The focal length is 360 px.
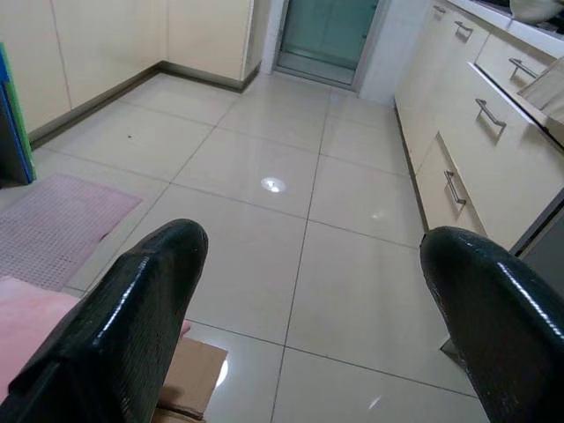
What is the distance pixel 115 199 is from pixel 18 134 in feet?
1.13

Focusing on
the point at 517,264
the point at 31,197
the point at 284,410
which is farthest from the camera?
the point at 31,197

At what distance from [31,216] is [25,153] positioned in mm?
223

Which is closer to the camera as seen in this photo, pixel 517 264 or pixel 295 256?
pixel 517 264

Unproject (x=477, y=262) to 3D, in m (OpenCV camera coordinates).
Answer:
(0.043, 0.011, 0.078)

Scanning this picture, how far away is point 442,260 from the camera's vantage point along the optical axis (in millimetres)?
91

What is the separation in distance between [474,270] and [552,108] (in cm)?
87.9

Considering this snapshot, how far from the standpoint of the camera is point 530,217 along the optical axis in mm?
777

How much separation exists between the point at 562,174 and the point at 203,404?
0.80 m

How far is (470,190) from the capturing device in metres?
1.05

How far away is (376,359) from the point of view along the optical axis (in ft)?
3.22

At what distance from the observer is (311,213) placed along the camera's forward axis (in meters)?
1.38

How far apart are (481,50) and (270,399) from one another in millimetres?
1277

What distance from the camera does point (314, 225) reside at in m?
1.33

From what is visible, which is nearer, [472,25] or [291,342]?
[291,342]

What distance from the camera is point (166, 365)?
0.261ft

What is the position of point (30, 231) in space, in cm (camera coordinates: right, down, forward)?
(-75.7, 5.8, 106.4)

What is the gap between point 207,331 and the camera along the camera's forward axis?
3.116 ft

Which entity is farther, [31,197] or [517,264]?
[31,197]

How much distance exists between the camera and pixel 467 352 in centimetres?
7.6

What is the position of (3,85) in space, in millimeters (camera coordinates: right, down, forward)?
(-801, -361, 1016)

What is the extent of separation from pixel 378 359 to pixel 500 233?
18.14 inches

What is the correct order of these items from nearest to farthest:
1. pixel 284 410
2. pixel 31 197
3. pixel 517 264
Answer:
pixel 517 264, pixel 284 410, pixel 31 197
